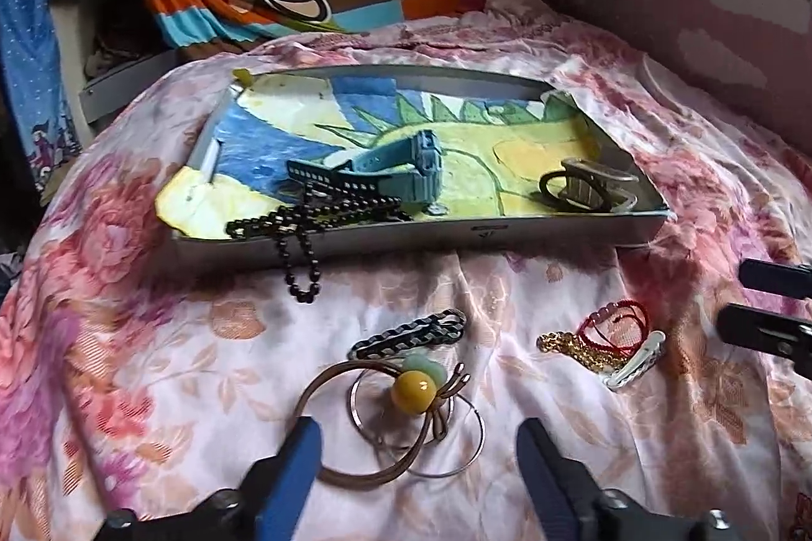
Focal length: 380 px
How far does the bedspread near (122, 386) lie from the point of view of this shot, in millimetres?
The depth is 141 mm.
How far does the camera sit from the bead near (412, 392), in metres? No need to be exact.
It's 0.15 m away.
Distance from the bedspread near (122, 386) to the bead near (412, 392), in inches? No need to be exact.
About 5 in apart.
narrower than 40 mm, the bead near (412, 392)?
Yes.
